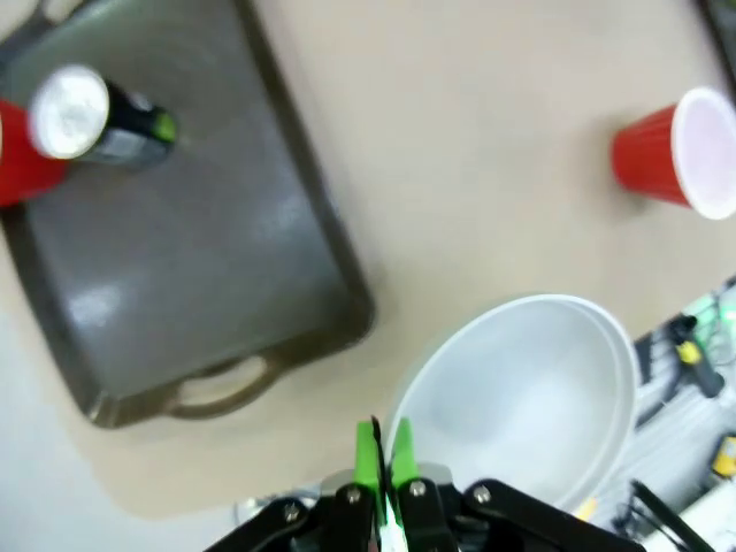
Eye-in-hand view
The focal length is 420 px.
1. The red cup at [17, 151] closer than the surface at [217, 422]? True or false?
True
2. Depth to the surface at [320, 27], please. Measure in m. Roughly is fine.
The camera is 0.29 metres from the surface at [320, 27].
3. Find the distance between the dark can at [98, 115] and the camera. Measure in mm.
I'd say 185 millimetres.
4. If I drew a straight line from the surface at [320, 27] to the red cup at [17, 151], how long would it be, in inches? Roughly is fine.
Best guess: 10 inches.
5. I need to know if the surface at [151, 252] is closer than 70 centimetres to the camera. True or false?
True
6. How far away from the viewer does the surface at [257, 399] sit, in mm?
I'd estimate 332 millimetres.
